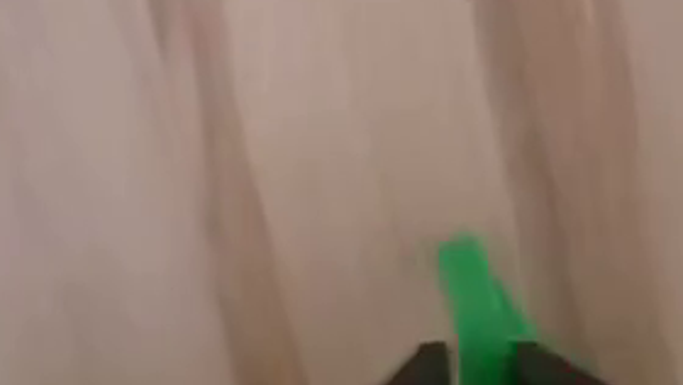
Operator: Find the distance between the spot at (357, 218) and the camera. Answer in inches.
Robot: 5 in
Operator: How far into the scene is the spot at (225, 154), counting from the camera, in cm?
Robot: 12 cm
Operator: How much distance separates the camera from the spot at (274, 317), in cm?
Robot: 12 cm
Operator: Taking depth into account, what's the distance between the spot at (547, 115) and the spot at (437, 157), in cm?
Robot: 2 cm
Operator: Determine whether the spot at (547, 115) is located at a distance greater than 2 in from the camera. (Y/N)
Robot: Y
